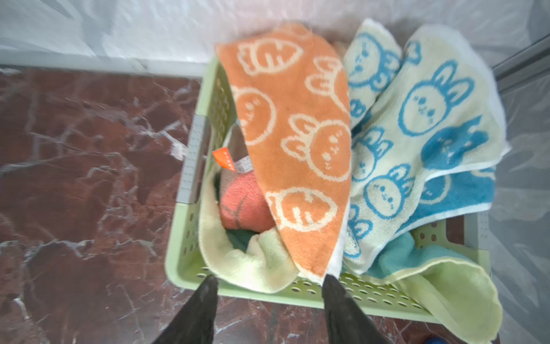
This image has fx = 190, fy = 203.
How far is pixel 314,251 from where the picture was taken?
15.7 centimetres

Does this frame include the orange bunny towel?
Yes

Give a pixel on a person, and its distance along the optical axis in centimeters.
Not in the image

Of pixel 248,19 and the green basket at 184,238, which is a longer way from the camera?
Pixel 248,19

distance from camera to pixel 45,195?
24.5 centimetres

